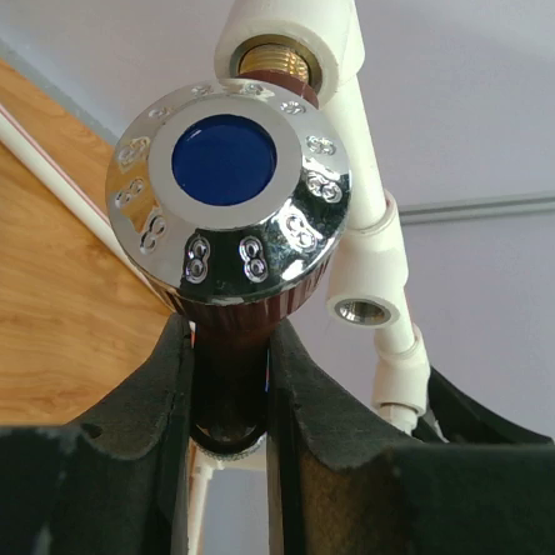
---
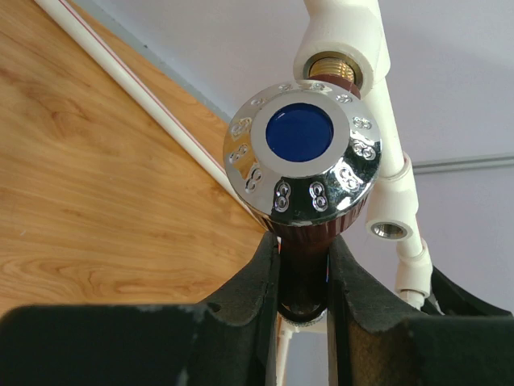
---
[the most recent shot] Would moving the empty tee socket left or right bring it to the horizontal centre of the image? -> left
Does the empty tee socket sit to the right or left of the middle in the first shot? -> right
